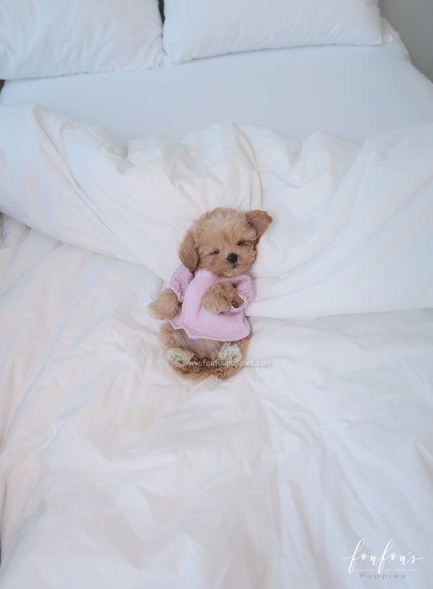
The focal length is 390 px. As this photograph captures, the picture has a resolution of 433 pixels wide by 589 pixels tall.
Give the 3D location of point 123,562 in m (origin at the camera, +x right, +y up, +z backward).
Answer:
(-0.14, -0.39, -0.57)

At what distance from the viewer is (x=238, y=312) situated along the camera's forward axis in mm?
841

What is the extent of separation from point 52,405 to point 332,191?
76 cm

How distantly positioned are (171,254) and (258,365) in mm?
335

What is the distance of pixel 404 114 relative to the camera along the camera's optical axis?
1309 mm

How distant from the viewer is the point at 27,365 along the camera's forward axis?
2.75 ft

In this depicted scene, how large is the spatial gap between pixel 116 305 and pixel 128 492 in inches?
16.0

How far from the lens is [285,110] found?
1342 mm

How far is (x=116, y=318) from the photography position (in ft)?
2.89

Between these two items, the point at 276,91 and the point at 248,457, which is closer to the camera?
the point at 248,457

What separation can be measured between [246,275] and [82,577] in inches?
23.8

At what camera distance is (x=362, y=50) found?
65.4 inches

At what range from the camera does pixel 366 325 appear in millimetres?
834

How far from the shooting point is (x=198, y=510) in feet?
2.03

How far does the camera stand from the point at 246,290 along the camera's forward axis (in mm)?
837

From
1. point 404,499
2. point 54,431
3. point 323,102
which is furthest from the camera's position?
point 323,102

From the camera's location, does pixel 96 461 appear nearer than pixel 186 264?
Yes

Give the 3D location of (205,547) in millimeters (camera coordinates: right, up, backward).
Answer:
(-16, -368, -570)

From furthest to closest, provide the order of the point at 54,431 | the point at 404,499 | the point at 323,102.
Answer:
the point at 323,102 → the point at 54,431 → the point at 404,499

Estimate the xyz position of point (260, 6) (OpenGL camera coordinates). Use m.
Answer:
(0.17, 1.11, -1.52)

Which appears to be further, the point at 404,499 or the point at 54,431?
the point at 54,431

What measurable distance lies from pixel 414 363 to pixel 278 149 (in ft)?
1.99

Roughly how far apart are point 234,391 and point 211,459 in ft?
0.47
